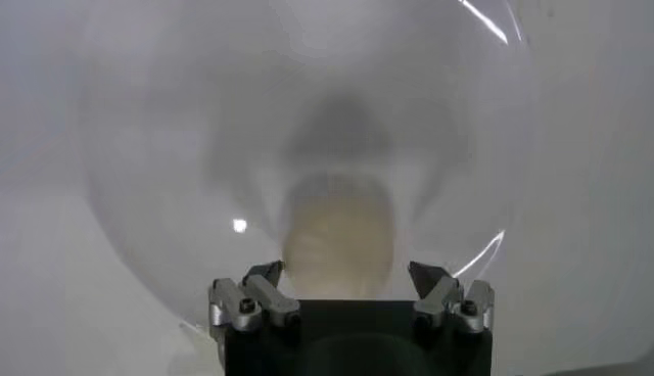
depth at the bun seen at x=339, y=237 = 255 mm
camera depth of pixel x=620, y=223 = 292 mm
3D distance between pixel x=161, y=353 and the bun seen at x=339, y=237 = 163 mm
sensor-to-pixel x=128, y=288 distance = 247 mm
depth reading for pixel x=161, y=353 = 254 mm
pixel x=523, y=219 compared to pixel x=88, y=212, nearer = pixel x=88, y=212
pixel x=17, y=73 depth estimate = 223 mm
